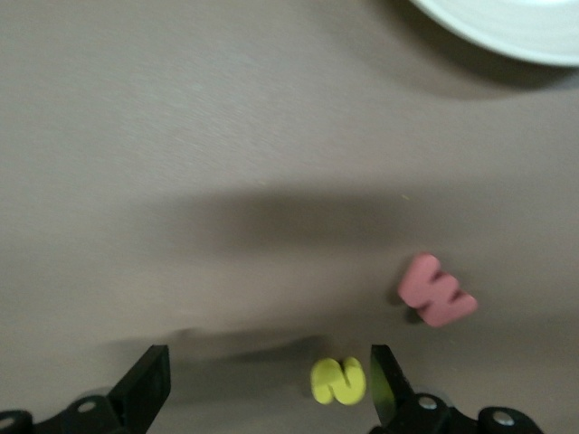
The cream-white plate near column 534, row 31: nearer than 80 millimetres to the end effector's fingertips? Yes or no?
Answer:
no
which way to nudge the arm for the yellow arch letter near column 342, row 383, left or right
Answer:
right
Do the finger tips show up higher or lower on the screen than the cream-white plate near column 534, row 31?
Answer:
lower
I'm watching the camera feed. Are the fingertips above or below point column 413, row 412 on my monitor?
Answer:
above
